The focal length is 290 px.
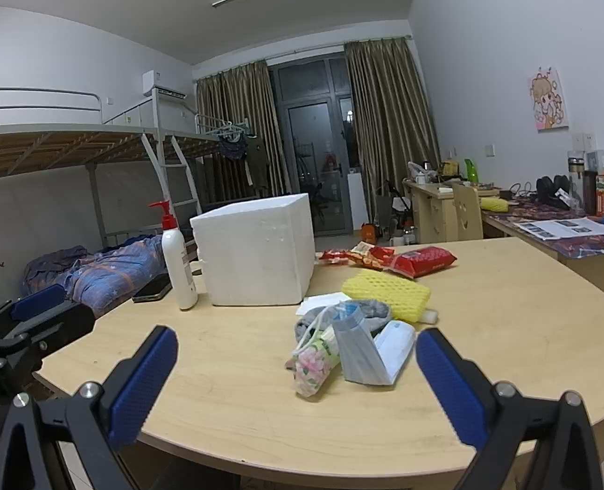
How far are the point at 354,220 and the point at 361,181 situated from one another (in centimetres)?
55.9

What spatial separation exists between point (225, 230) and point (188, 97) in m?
4.332

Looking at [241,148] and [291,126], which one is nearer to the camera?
[241,148]

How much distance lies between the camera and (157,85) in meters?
2.852

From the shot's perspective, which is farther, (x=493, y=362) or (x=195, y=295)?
(x=195, y=295)

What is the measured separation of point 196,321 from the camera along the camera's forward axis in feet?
1.426

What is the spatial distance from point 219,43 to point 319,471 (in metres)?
4.574

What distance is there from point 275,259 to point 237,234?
71mm

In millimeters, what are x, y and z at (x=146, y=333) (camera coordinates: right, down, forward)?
(-253, 144, 403)

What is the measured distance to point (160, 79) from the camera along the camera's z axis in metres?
2.899

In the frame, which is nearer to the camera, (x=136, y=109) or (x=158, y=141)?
(x=158, y=141)

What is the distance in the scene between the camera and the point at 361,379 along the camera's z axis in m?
0.249

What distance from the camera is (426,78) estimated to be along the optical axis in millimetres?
3062

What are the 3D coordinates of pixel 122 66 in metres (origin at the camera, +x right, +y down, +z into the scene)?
(-2.134, -2.144, 2.412)

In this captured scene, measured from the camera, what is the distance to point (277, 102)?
380.7 cm

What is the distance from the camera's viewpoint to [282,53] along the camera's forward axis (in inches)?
137.66

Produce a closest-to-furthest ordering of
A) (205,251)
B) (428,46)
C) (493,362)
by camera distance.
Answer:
(493,362) → (205,251) → (428,46)

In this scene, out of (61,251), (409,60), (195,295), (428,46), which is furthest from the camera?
(409,60)

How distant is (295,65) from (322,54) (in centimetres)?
44.8

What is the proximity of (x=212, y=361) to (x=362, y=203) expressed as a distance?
375.8 cm

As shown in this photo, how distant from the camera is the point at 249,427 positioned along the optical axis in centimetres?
21.4

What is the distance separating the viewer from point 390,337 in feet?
0.966

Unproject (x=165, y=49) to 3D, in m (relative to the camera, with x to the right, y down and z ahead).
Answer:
(-1.926, -2.795, 3.029)
